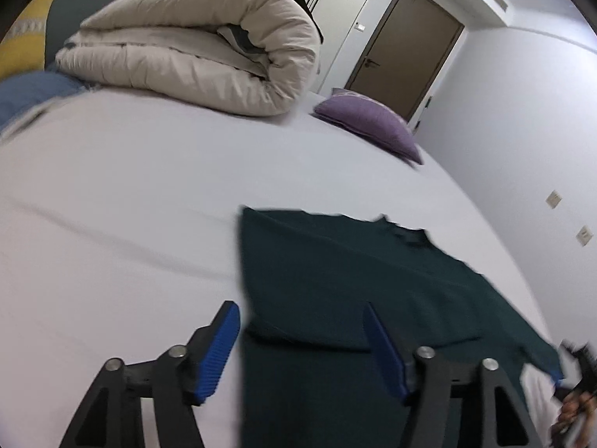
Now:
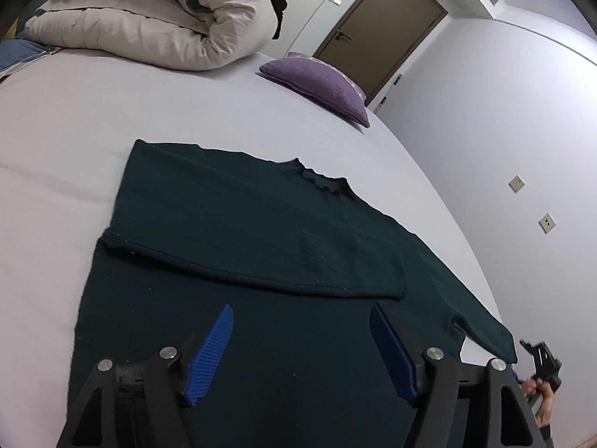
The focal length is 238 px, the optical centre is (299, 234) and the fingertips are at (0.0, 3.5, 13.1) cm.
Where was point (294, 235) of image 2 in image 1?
[403, 296]
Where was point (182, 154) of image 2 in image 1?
[293, 223]
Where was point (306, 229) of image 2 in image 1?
[409, 288]
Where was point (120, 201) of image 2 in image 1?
[252, 282]
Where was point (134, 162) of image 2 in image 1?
[252, 236]
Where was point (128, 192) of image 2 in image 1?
[258, 271]
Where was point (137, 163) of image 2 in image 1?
[256, 238]
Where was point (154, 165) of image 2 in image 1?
[274, 240]
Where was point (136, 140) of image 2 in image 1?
[241, 206]
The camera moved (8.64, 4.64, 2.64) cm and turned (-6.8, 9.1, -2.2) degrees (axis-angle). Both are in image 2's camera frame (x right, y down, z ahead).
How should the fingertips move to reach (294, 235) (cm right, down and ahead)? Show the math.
Match in image 1: (403, 296)
Lens distortion: too large to triangulate
Depth ≈ 25.9 cm
Right of the camera = (x − centre x) × depth ÷ focal length = (294 − 299) × 25.9 ÷ 238 = -0.5 cm
Down from the camera = (y − centre y) × depth ÷ focal length = (235 − 234) × 25.9 ÷ 238 = 0.1 cm
From the fingertips = (right, down, depth) − fingertips = (-0.5, 0.1, 25.9) − (0.0, 3.5, 13.1) = (-0.5, -3.4, 12.8) cm
Between the fingers? no
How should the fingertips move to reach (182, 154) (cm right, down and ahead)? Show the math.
Match in image 1: (293, 223)
Lens distortion: too large to triangulate
Depth ≈ 24.3 cm
Right of the camera ≈ -13.7 cm
Down from the camera ≈ -9.3 cm
From the fingertips = (right, down, depth) − fingertips = (-13.7, -9.3, 24.3) − (0.0, 3.5, 13.1) = (-13.7, -12.8, 11.2) cm
Between the fingers? no
